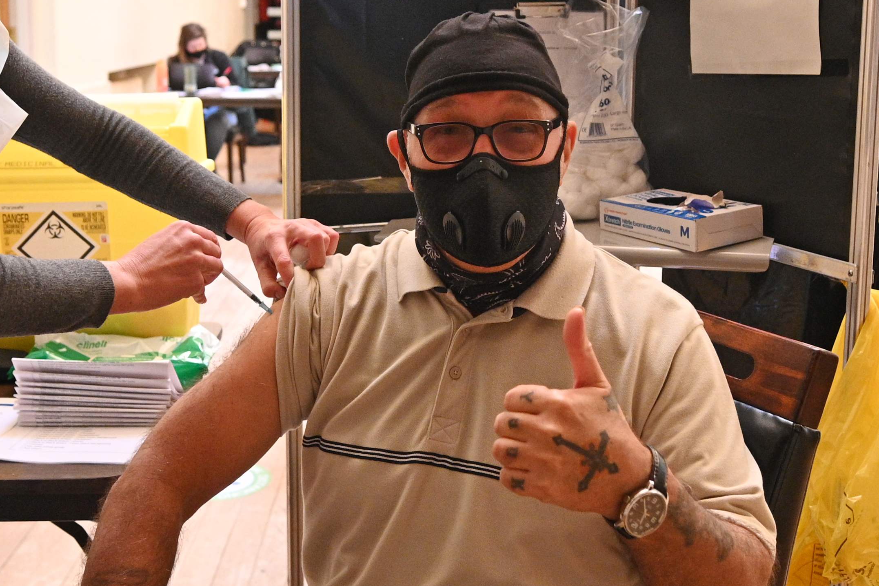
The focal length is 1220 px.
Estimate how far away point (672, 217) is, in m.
2.133
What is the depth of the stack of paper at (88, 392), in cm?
160.5
